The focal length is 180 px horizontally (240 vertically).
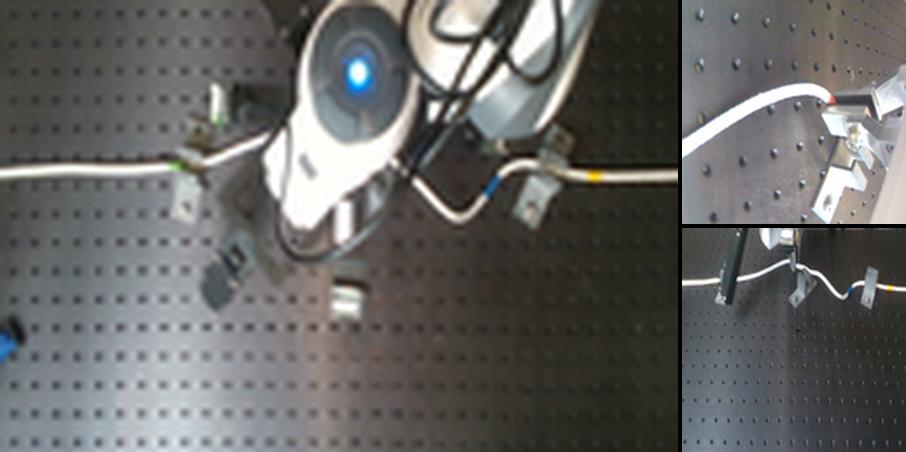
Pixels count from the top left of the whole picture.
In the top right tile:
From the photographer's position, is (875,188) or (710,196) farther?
(875,188)

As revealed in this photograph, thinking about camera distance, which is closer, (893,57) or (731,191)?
(731,191)

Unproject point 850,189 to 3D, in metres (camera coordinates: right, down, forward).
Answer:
(0.064, 0.064, 0.187)

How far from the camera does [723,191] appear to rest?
10.8 cm

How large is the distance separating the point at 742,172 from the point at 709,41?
0.222 ft

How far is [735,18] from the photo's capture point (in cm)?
11.7

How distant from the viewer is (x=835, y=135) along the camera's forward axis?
0.564 feet

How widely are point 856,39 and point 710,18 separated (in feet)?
0.522

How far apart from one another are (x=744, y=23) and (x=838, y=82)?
101 millimetres

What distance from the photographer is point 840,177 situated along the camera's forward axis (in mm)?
166

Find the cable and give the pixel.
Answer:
(756, 102)

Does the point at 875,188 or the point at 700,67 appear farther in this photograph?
the point at 875,188

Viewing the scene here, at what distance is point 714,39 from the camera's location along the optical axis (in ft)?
0.352

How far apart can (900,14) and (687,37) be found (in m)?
0.359

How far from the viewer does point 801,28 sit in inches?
5.93

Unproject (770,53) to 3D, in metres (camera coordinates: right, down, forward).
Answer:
(-0.016, -0.032, 0.132)

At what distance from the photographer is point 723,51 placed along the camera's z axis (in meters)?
0.111

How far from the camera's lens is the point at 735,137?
4.52 inches
